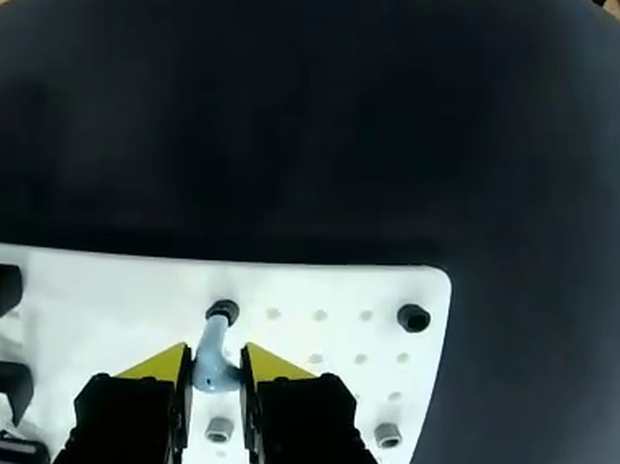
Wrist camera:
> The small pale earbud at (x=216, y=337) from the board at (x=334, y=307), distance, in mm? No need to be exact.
Measured in 3D, the distance from the small pale earbud at (x=216, y=337) to the board at (x=334, y=307) is 56 mm.
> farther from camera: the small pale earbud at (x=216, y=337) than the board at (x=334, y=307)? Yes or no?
no
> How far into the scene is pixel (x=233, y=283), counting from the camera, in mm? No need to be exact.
The camera is separated from pixel (x=233, y=283) by 142 mm.
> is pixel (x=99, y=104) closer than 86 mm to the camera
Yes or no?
no
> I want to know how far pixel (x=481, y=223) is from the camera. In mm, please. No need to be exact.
Pixel (x=481, y=223) has a depth from the camera of 151 mm.
